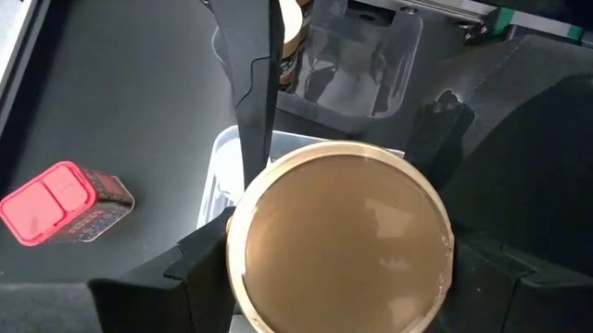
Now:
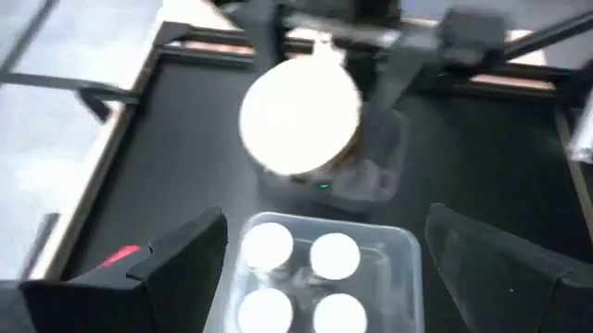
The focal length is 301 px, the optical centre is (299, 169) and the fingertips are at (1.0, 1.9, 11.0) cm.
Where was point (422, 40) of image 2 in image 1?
out of view
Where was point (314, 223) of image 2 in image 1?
[300, 140]
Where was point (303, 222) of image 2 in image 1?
[287, 139]
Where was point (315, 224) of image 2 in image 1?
[302, 141]
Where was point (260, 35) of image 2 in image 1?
out of view
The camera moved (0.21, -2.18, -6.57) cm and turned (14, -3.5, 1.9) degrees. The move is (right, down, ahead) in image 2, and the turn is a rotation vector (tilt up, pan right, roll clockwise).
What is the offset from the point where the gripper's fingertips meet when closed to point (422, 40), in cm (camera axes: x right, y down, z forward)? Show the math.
Match in image 1: out of view, so can't triangulate
Estimated depth ≈ 16.5 cm
Right of the camera = (x - centre x) * depth / focal length = (422 - 299) * 16.5 / 301 = 6.7 cm
Down from the camera = (y - centre y) * depth / focal length = (40 - 169) * 16.5 / 301 = -7.1 cm
From the fingertips = (right, down, depth) - fingertips = (6.7, -7.1, 16.5) - (1.0, 1.9, 11.0) = (5.7, -9.0, 5.5) cm
Between the fingers? no
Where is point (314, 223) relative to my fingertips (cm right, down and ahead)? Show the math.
Match in image 1: (300, 140)
Lens distortion: small
Without the rotation = (300, 140) rotated by (-14, 3.5, -1.9) degrees = (319, 214)
Parallax in y = 214 - 223 = -9 px, too small to triangulate
Estimated depth ≈ 36.4 cm
Right of the camera = (x - centre x) * depth / focal length = (314 - 299) * 36.4 / 301 = 1.8 cm
Down from the camera = (y - centre y) * depth / focal length = (223 - 169) * 36.4 / 301 = 6.5 cm
From the fingertips = (right, down, depth) - fingertips = (1.8, 6.5, 36.4) - (1.0, 1.9, 11.0) = (0.8, 4.6, 25.4) cm
Between the fingers? no
